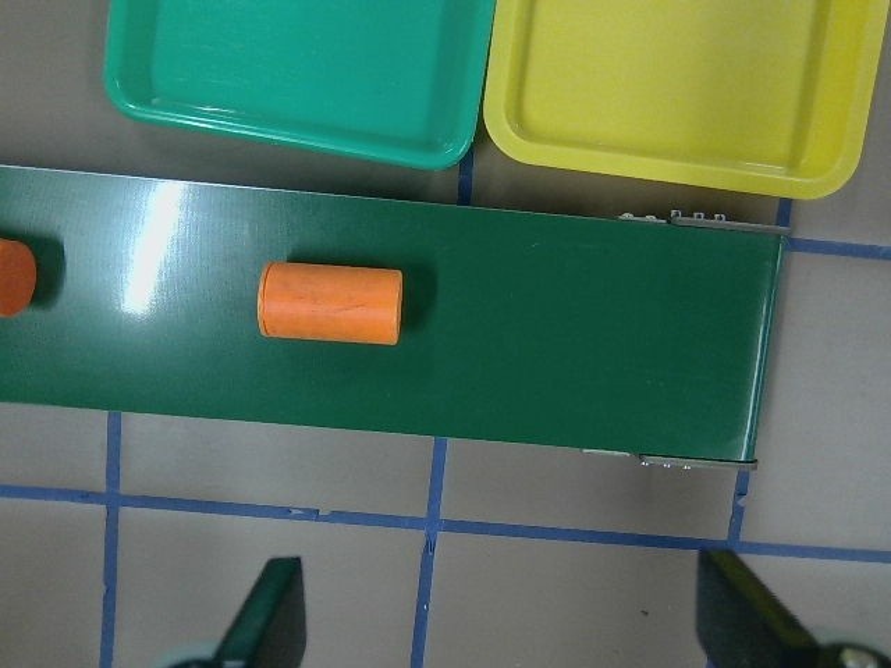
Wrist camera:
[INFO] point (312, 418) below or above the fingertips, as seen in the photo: above
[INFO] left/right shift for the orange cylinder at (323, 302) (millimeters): left by 86
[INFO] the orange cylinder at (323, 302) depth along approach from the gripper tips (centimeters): 22.6
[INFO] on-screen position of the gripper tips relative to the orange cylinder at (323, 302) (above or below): below
